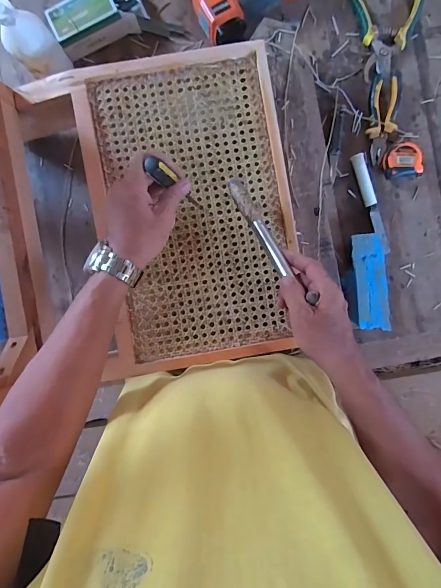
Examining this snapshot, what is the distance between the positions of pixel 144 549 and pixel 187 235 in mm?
423

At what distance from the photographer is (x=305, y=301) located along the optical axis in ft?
1.259

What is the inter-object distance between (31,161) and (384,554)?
79.6 centimetres

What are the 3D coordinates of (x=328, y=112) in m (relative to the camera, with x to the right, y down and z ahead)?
(0.201, -0.338, 0.642)

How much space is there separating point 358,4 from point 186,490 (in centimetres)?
81.9

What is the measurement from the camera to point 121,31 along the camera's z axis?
64.3 centimetres

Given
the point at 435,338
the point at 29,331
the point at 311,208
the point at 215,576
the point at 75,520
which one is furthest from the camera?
the point at 435,338

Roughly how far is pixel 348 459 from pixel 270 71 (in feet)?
1.889

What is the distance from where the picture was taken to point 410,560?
212 mm

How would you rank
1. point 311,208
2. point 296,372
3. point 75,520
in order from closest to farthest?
point 75,520 < point 296,372 < point 311,208

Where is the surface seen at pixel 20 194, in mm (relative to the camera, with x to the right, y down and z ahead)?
(-311, -155, 534)

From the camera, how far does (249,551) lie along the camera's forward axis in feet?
0.669

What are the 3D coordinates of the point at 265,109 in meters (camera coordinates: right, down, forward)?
(0.071, -0.292, 0.543)

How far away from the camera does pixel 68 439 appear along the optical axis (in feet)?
1.134

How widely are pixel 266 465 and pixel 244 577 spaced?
8.3cm

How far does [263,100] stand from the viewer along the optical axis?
543 millimetres

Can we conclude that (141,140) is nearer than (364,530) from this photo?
No

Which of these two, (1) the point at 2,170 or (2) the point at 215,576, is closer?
(2) the point at 215,576

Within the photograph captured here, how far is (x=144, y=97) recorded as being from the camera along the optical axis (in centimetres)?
54.5

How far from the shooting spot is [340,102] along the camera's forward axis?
2.065 ft

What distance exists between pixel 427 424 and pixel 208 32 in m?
1.534

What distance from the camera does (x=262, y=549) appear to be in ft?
0.677

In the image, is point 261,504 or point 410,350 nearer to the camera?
point 261,504
